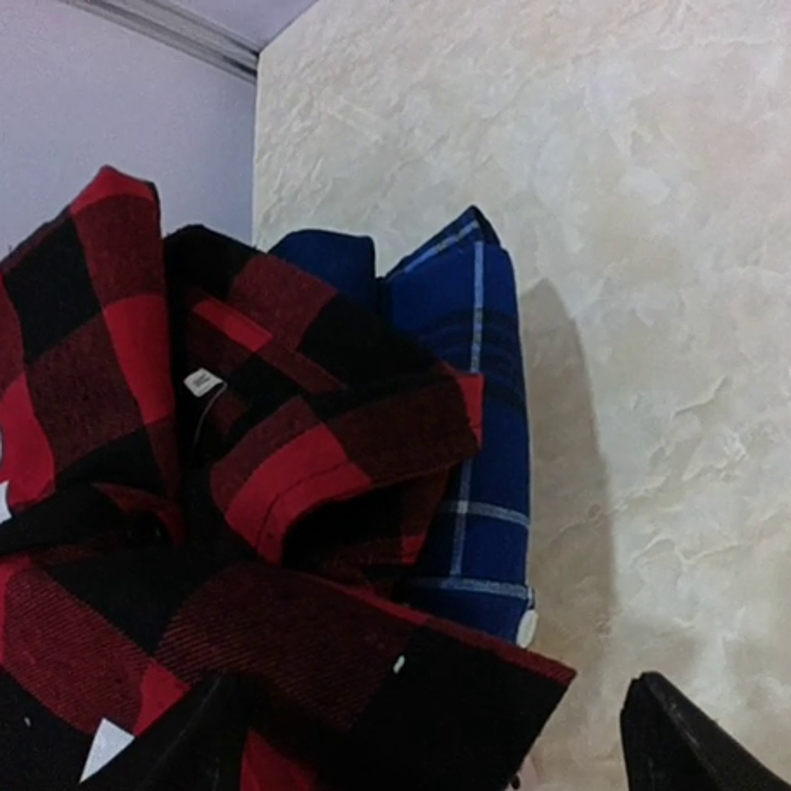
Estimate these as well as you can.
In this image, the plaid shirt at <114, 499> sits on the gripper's left.
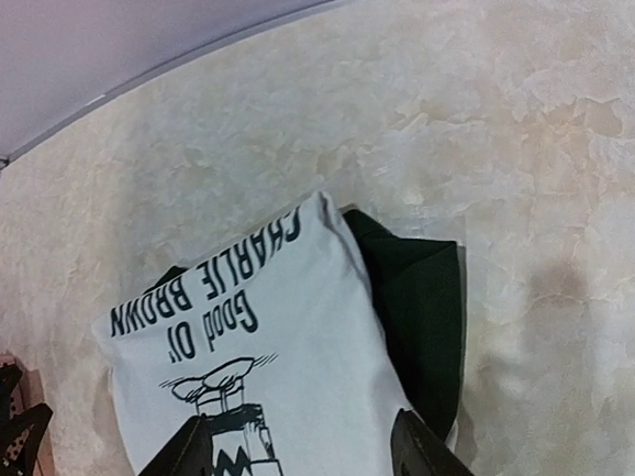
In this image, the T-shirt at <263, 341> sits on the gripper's left.
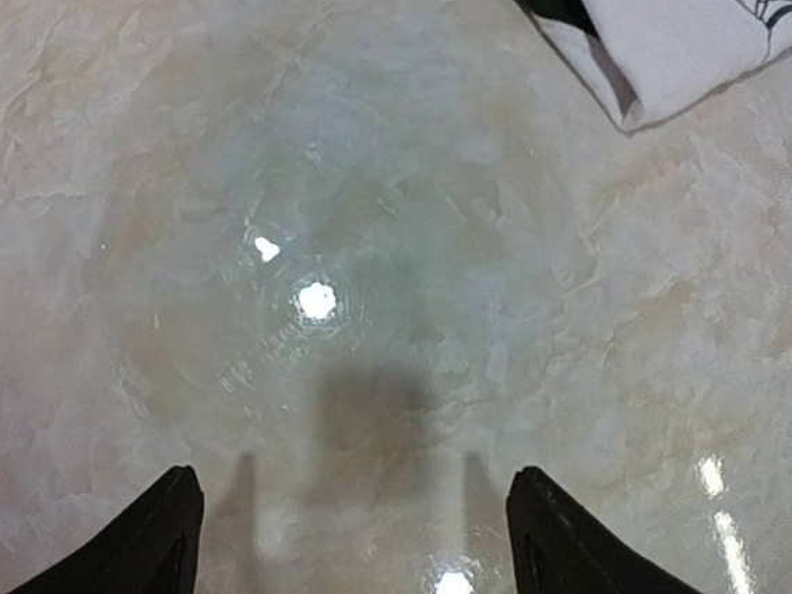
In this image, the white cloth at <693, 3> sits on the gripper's right.
